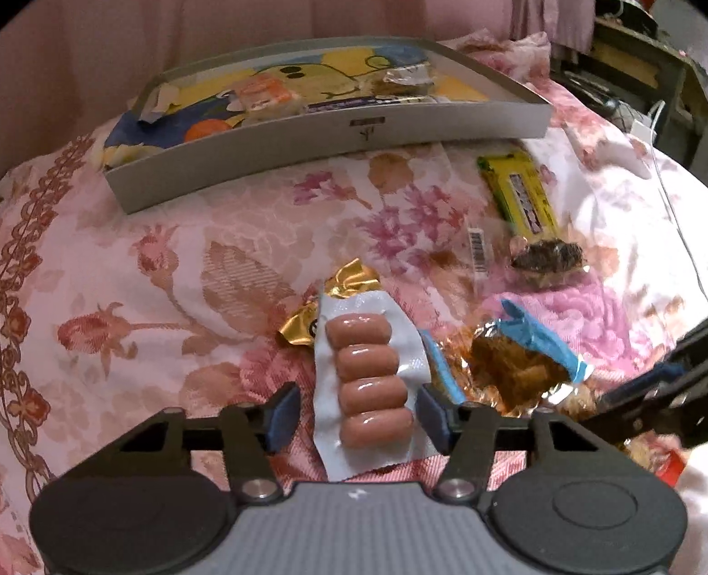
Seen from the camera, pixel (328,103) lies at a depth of 247 millimetres.
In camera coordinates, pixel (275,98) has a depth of 184 millimetres.
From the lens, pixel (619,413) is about 125 millimetres away.
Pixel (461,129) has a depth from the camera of 228 millimetres.
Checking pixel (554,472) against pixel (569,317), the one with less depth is pixel (554,472).
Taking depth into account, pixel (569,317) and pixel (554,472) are 192 millimetres apart.
